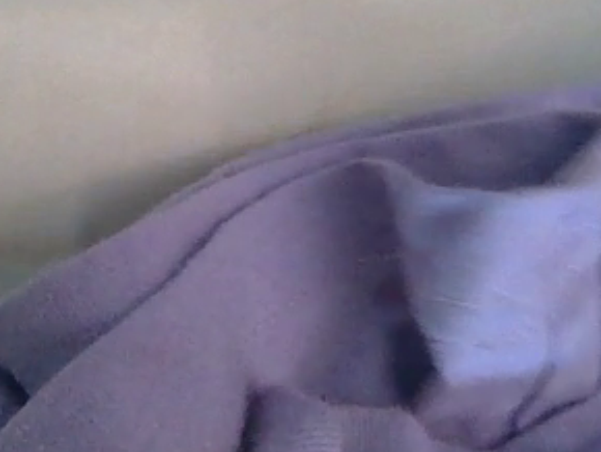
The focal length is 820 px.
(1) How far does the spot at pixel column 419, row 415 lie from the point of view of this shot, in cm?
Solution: It's 11.9 centimetres away.
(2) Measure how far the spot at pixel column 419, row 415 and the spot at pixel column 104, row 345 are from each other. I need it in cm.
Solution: About 5.5 centimetres apart.
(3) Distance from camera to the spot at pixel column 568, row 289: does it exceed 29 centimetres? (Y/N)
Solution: N
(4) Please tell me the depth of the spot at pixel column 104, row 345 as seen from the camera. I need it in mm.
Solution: It's 80 millimetres away.
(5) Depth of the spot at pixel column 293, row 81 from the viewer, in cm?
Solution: It's about 12.5 centimetres away.
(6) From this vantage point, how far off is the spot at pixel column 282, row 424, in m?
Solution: I'd say 0.089 metres.
